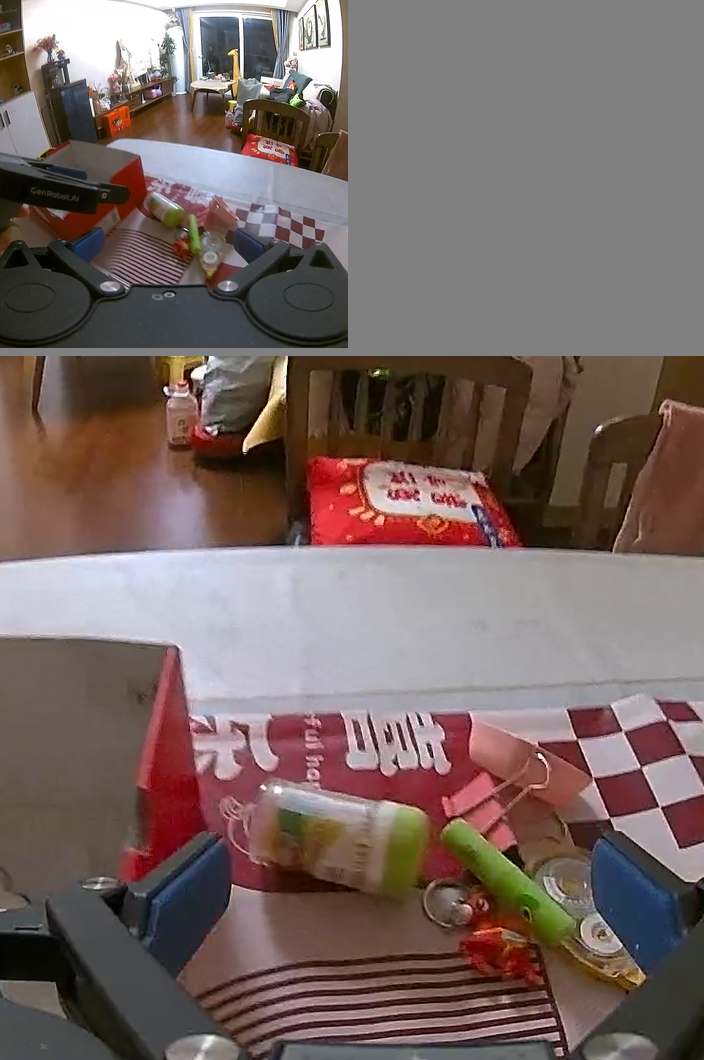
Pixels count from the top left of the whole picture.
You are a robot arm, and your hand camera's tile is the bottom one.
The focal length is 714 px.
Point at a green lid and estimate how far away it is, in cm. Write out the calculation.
Location: (401, 852)
Edge pixels: (400, 896), (414, 807)
Size in pixels = sqrt((414 - 400)^2 + (896 - 807)^2) = 90 px
True size: about 4.4 cm
Distance from the camera = focal length * true size / size in pixels = 714 * 4.4 / 90 = 34.9 cm
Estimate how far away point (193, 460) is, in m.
2.506
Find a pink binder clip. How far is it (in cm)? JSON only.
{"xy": [527, 776], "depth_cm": 36.4}
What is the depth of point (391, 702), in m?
0.463
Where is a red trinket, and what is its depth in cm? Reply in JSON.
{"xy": [500, 954], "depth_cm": 31.5}
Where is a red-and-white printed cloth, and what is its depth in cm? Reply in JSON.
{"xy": [685, 789], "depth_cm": 41.1}
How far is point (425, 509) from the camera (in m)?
1.113
